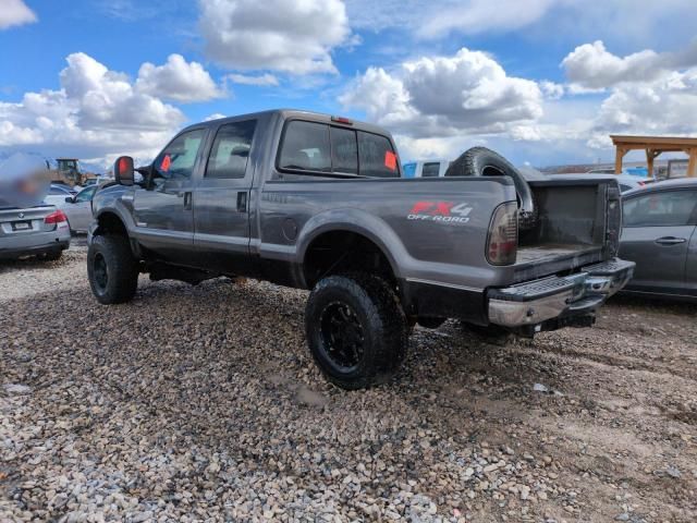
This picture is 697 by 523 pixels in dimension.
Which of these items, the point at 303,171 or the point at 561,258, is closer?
the point at 561,258

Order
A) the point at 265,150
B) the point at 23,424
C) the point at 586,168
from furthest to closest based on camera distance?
the point at 586,168, the point at 265,150, the point at 23,424

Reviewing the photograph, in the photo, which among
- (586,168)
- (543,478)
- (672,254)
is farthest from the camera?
(586,168)

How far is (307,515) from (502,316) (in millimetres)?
1354

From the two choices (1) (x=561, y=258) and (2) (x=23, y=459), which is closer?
(2) (x=23, y=459)

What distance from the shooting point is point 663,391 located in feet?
11.4

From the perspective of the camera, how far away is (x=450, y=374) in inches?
150

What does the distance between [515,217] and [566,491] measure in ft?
4.47

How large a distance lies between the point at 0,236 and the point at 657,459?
918 cm

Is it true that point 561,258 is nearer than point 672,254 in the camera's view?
Yes

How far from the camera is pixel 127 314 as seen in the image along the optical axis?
17.6 feet

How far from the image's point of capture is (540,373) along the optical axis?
381 centimetres

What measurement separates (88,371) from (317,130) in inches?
105

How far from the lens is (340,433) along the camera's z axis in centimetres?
296

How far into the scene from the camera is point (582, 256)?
338cm

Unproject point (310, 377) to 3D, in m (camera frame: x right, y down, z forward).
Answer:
(-0.28, 0.86, 3.74)

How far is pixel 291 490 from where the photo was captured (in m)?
2.44

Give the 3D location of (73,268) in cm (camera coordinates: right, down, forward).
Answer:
(-471, 12, 865)

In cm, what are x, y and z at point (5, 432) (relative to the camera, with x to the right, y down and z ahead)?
(-200, 99, 295)

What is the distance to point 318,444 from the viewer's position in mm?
2855

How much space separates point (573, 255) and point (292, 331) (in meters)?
2.56

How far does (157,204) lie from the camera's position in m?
4.98

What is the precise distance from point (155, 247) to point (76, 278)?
3359 millimetres
